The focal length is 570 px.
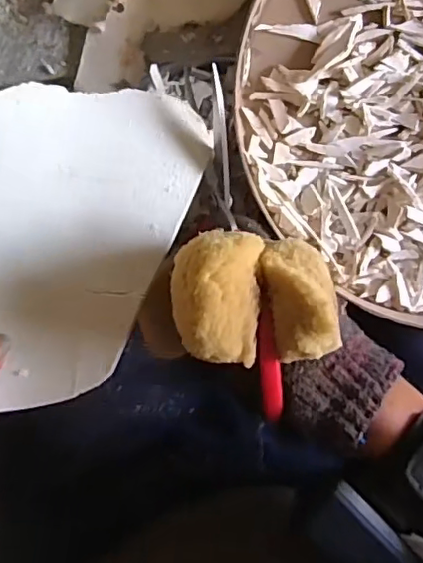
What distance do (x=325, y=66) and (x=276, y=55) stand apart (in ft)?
0.124

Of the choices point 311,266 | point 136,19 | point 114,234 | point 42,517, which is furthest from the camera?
point 42,517

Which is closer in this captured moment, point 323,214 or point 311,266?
point 311,266

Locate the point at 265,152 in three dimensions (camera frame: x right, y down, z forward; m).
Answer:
(0.038, -0.092, 0.390)

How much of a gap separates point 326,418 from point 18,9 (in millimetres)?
339

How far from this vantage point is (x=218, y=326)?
262mm

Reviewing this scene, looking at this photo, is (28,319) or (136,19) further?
(136,19)

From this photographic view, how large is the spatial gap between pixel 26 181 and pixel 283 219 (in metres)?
0.176

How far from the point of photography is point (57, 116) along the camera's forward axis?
292 millimetres

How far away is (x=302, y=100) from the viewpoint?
1.235 feet

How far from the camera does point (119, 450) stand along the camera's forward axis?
0.435 m

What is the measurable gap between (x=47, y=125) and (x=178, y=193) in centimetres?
7.6

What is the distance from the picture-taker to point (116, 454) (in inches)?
17.09

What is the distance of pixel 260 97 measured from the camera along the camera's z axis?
37.9 centimetres

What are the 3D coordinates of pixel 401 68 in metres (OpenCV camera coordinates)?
(0.132, -0.148, 0.365)

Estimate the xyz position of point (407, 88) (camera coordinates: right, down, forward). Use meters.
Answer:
(0.137, -0.135, 0.370)

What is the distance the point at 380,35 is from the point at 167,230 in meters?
0.210

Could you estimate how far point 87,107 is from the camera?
29.4 centimetres

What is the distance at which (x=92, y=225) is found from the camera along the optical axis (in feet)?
1.006

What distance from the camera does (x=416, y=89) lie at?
0.373 m

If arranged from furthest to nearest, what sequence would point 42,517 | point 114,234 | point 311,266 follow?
point 42,517, point 114,234, point 311,266

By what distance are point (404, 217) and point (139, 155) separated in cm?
19.9

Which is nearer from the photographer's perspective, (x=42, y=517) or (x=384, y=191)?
(x=384, y=191)
